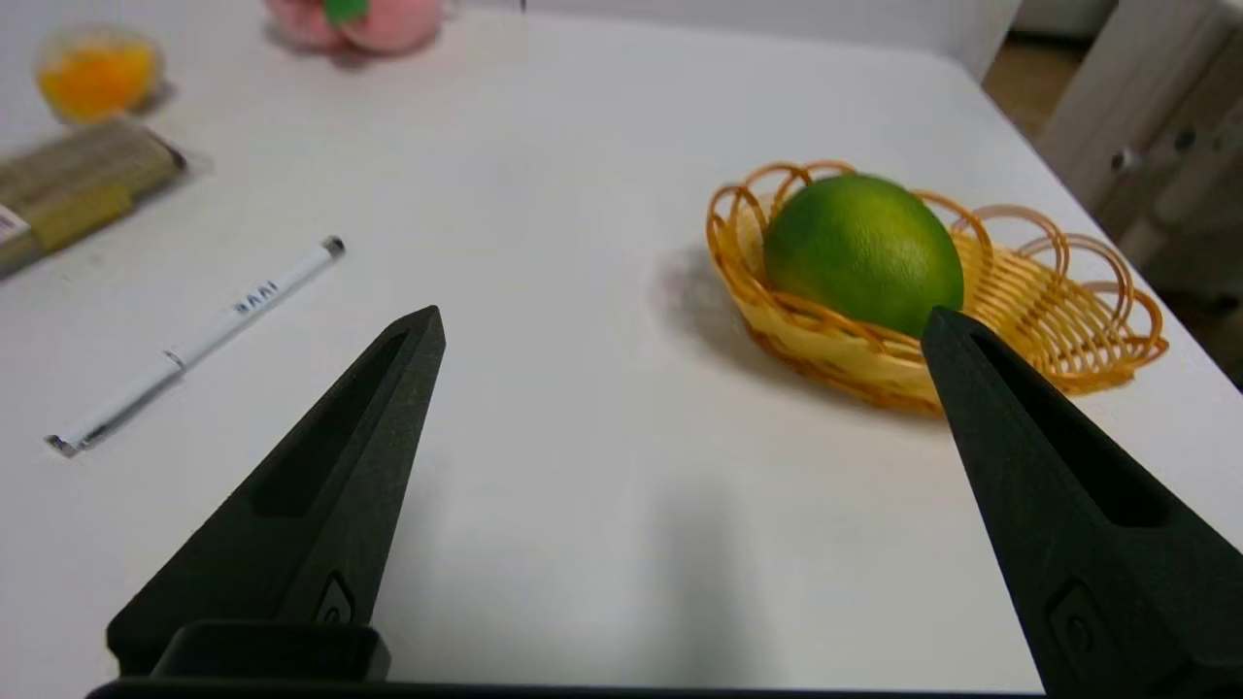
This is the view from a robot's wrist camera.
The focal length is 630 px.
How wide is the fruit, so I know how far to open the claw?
5.6 cm.
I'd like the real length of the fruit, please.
7.9 cm.
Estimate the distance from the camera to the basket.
24.8 cm.
